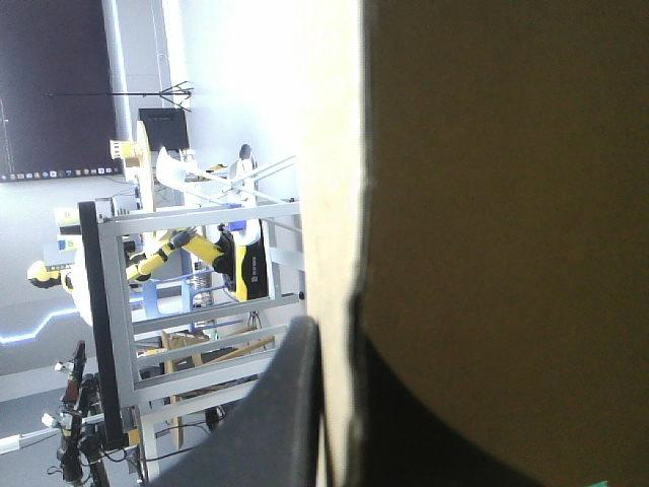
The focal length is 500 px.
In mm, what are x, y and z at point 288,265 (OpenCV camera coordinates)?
(-195, 284, 3040)

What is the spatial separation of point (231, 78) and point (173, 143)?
1348mm

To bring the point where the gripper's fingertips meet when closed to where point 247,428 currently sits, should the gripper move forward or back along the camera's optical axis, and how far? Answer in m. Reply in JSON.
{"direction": "back", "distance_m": 0.048}

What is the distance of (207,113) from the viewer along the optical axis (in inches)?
146.38

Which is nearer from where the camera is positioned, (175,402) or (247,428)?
(247,428)

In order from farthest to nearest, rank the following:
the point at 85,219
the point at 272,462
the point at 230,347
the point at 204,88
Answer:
the point at 204,88
the point at 230,347
the point at 85,219
the point at 272,462

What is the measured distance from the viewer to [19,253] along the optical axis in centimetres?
411.5

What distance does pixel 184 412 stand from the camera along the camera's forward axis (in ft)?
5.788

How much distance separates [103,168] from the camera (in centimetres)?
425.4

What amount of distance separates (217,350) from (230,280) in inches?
24.98

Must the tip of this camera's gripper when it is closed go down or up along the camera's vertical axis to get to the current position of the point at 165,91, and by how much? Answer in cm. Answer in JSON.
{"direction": "up", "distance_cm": 111.2}

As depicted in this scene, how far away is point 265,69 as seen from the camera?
2.672m

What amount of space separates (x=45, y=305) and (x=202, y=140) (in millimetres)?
1967

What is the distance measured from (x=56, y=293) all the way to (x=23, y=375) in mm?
711

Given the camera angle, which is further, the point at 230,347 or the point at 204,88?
the point at 204,88

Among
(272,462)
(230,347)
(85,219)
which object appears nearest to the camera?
(272,462)

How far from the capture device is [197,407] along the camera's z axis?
1.785 m

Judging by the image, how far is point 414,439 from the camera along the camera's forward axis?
6.8 centimetres

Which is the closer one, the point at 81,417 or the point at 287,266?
the point at 81,417

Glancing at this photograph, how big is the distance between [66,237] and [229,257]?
3.815 feet

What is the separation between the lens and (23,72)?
3.906m

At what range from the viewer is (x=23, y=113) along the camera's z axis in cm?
395.7

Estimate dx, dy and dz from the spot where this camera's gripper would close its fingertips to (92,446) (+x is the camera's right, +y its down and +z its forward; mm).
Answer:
(-771, 741, 1594)

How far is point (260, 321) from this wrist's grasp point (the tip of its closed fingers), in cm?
312.0

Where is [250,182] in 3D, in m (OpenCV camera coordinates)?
(-0.322, -0.170, 2.322)

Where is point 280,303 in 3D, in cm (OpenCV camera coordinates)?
(-21.1, 44.8, 263.1)

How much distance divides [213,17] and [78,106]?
1.487m
